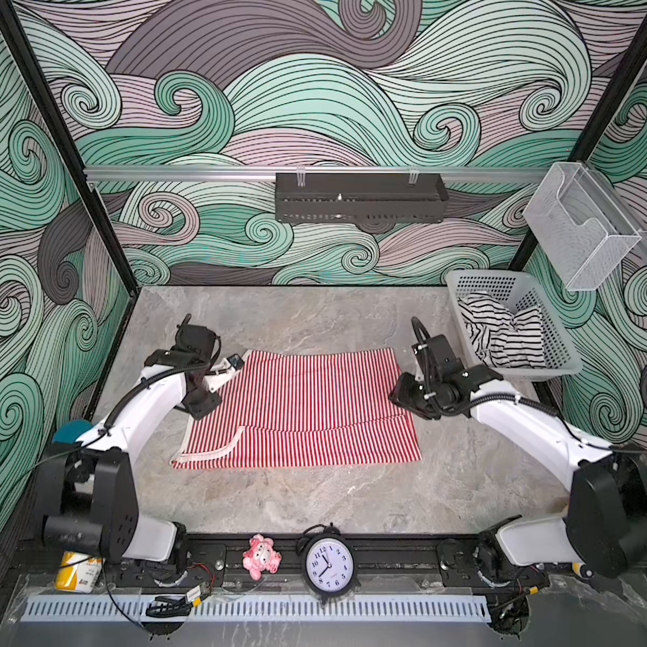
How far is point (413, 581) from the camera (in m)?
0.730
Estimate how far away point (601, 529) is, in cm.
42.1
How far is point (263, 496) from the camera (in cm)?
83.5
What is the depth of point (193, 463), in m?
0.875
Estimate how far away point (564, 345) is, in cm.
98.6
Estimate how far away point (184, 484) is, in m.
0.852
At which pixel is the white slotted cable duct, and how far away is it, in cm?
(329, 606), 71.2 cm
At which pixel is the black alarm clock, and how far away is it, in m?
(330, 563), 0.730 m
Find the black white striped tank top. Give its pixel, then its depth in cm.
(502, 337), 106.0 cm
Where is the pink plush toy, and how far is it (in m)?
(261, 557), 0.726 m
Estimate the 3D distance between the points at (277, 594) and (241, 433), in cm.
32.4
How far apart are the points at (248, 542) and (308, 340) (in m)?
0.524
